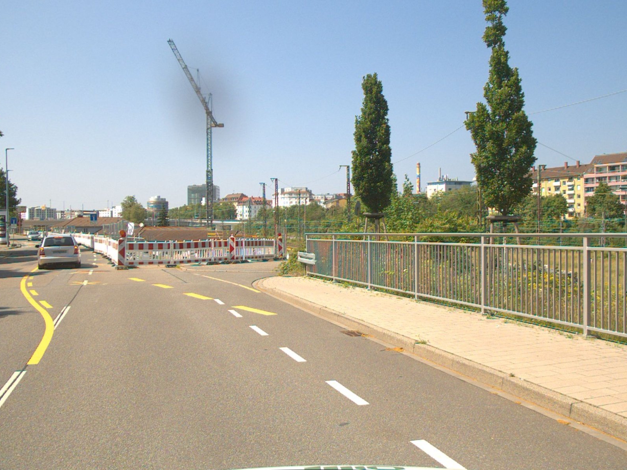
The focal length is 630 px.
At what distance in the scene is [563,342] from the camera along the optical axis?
25.7ft

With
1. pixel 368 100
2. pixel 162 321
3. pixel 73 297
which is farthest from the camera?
pixel 368 100

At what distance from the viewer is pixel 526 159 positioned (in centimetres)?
1329

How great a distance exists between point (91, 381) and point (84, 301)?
7.98 meters

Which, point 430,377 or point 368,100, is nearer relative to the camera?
point 430,377

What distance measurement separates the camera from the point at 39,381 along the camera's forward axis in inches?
264

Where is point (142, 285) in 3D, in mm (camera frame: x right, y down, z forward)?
(-4933, 1382, 18330)

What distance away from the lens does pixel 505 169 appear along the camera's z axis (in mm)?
13137

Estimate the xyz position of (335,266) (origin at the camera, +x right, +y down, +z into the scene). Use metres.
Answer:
(0.60, 0.83, 17.56)

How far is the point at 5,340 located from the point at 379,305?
20.8ft

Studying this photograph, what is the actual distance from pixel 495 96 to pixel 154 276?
1339cm

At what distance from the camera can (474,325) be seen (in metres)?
9.20

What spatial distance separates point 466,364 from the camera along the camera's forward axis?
7.04m

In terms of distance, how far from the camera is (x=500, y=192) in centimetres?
1330

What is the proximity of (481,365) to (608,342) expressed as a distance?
2033 mm

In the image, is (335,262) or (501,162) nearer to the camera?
(501,162)

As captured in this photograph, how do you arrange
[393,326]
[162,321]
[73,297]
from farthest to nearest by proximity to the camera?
[73,297] → [162,321] → [393,326]

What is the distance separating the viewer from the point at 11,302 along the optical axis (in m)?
14.2

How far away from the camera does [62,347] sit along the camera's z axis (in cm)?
866

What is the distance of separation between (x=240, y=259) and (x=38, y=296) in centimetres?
1549

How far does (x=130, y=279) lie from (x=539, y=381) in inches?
659

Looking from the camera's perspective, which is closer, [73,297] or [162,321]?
[162,321]

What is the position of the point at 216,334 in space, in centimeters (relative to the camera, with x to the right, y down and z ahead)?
(-148, 145, 965)
